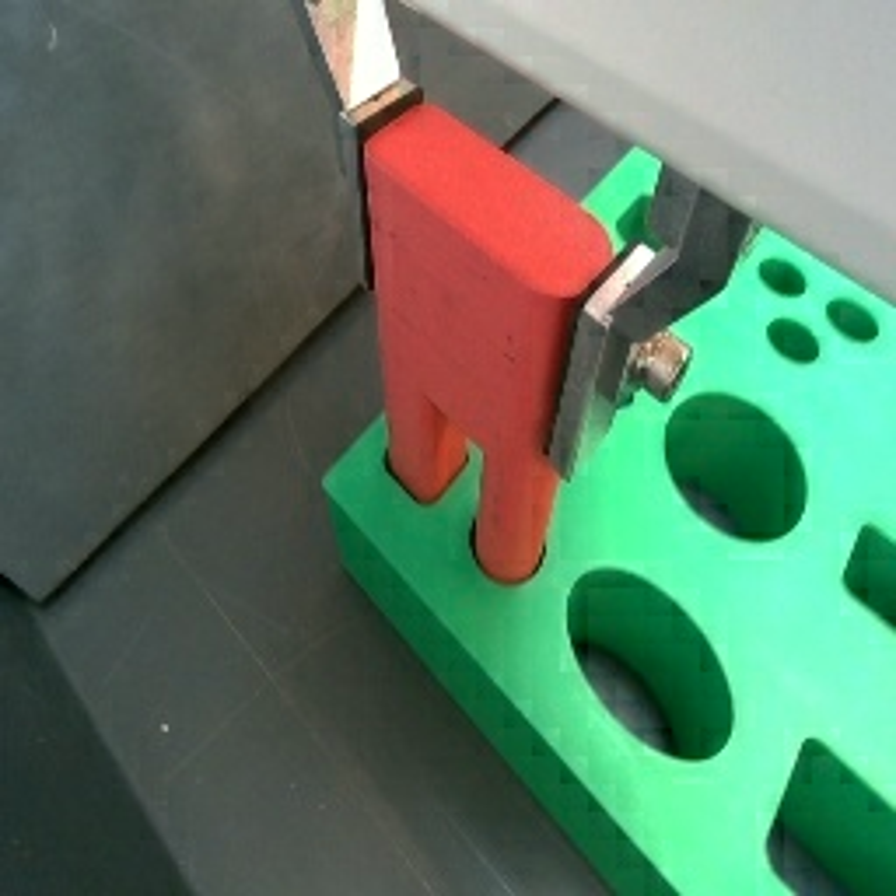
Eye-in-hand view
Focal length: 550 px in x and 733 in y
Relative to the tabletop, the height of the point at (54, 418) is 41mm.
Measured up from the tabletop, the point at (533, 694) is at 47mm.
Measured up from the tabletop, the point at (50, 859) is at 52mm.
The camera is 216mm above the tabletop.
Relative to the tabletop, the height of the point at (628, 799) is 47mm.
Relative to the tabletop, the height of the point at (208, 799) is 0mm.
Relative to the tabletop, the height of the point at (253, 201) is 52mm.
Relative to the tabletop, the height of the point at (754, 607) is 48mm.
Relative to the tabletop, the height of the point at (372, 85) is 148mm.
